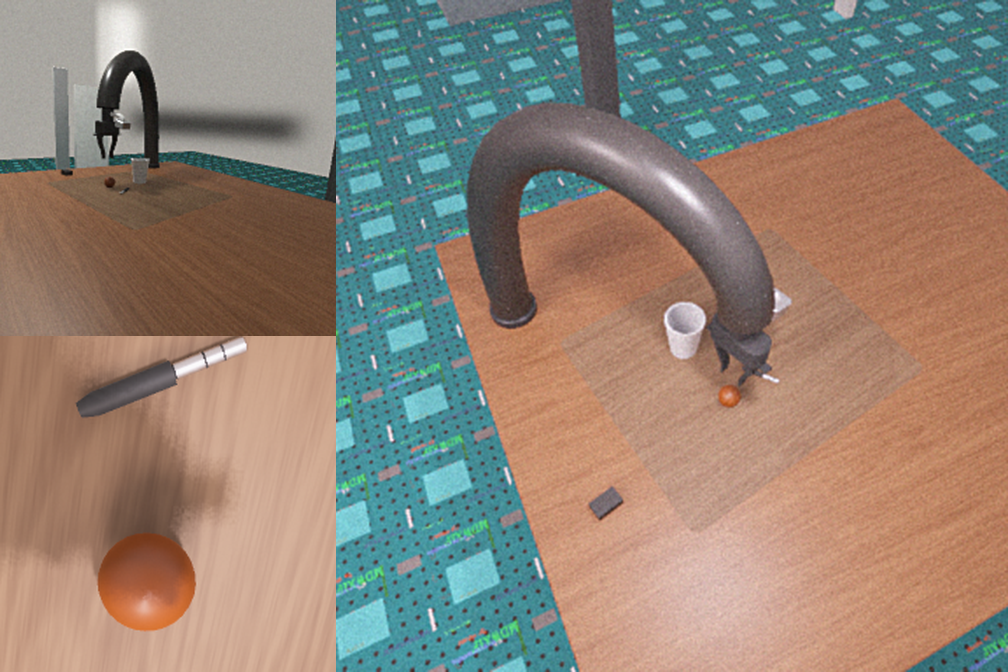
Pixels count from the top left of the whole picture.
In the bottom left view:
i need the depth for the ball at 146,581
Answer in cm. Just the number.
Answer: 18.1
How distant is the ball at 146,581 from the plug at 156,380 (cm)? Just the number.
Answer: 7.8
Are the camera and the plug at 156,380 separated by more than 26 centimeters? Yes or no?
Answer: No
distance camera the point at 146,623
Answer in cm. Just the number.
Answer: 18.6
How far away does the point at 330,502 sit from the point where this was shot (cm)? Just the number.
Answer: 21.8
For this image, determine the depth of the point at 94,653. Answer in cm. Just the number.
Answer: 22.6
